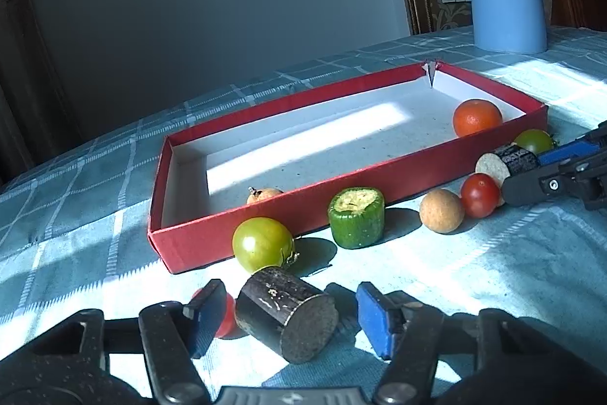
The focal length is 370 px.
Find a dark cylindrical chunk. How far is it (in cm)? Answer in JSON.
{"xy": [281, 309], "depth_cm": 13.3}
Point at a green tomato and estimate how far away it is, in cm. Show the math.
Location: (262, 241)
Edges: (233, 249), (292, 236)
Span in the image = √((292 − 233)² + (249 − 236)²) = 60 px
Actual span ≈ 3.2 cm
Depth = focal length × actual span / span in the image = 370 × 3.2 / 60 = 19.7 cm
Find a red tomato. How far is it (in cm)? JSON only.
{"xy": [479, 192], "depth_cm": 18.8}
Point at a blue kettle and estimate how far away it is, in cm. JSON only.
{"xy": [509, 20], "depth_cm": 49.0}
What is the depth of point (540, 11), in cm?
47.2
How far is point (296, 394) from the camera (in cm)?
6.0
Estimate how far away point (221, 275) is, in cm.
21.2
